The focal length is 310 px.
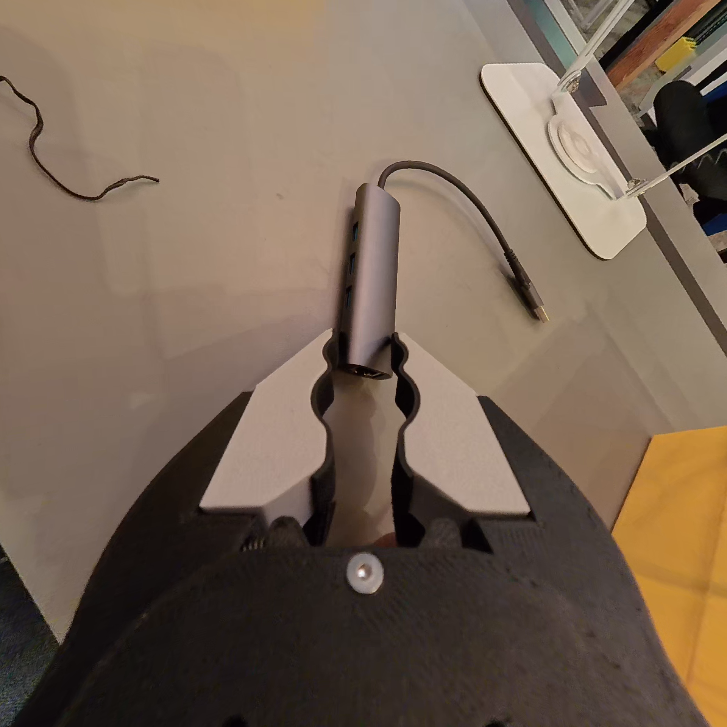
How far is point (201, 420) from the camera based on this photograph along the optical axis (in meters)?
0.123

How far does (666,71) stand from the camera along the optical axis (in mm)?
3193

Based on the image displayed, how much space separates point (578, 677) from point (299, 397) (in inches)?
3.03

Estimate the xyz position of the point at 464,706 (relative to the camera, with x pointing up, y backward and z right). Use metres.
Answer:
(-0.042, -0.038, 0.012)

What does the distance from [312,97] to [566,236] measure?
0.244 meters

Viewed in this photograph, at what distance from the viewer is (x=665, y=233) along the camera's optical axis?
389mm

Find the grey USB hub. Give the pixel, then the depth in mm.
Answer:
[372,275], 155 mm

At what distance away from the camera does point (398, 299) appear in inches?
7.15

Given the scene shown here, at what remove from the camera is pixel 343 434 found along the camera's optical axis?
14.6 centimetres

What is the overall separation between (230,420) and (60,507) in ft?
0.235

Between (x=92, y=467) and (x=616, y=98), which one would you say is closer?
(x=92, y=467)

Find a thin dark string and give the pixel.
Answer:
[93,198]

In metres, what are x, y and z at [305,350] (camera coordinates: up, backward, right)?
(0.005, -0.115, -0.022)

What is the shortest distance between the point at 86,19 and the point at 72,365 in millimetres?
172

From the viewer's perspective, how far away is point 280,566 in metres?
0.050

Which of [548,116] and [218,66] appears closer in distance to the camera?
[218,66]

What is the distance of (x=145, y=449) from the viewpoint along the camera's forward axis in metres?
0.113

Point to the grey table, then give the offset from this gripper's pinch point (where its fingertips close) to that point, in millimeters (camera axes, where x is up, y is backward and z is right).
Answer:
(197, 118), offset (112, -5, -86)

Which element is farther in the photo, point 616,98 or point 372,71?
point 616,98

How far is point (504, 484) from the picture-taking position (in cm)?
6.8
